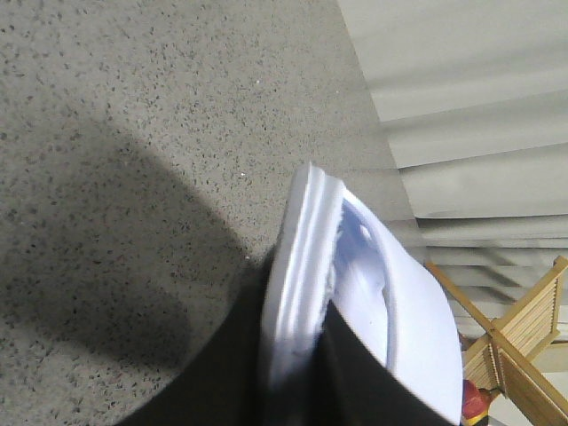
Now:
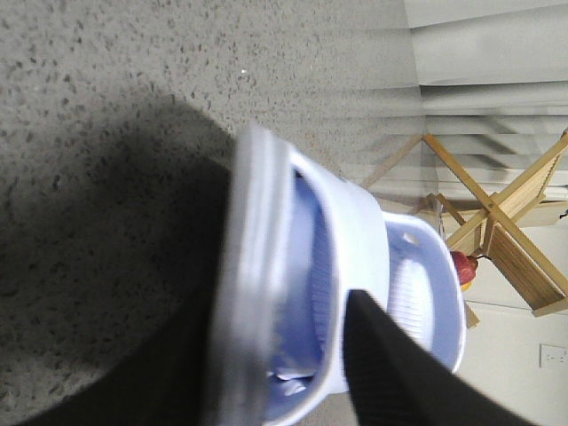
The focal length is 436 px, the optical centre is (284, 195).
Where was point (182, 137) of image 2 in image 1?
[197, 205]
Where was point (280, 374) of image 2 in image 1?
hidden
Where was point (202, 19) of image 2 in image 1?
[217, 140]
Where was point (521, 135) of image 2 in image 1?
[521, 267]
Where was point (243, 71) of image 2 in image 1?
[242, 174]
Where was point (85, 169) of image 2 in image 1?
[141, 209]
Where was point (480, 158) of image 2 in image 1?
[487, 290]
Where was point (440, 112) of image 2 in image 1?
[440, 242]
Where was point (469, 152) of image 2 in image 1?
[474, 284]
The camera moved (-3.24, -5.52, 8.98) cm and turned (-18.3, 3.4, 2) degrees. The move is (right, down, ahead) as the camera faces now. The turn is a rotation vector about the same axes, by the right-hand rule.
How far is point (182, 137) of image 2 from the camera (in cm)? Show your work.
Match in image 1: (197, 205)
Lens distortion: small
With the camera's turn undone = (197, 205) rotated by (18.3, -3.4, -2) degrees = (163, 65)
Disparity in y = 65 - 137 = -72 px
Pixels from centre = 65 - 195 = -130 px
Depth = (focal length × move down - pixels from centre × move ahead) / disparity = (436 × (-5.52) - (-130) × 8.98) / (-72) = (-2406.72 - (-1167.4)) / (-72) = -1239.32 / (-72) = 17.2 cm
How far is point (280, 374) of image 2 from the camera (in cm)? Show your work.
Match in image 1: hidden, so can't triangulate
Depth by eye ≈ 14.6 cm
